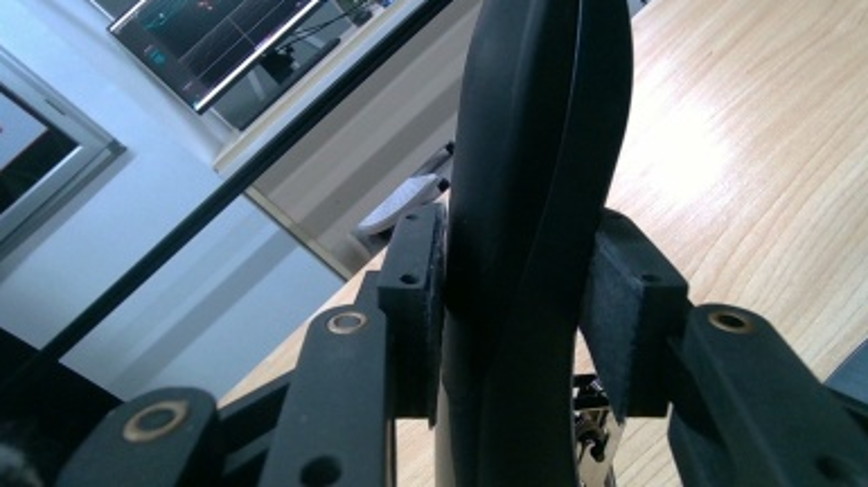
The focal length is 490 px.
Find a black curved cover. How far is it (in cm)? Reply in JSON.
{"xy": [548, 71], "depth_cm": 7.7}
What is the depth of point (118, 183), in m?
1.25
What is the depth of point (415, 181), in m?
2.03
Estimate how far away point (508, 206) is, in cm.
8.2
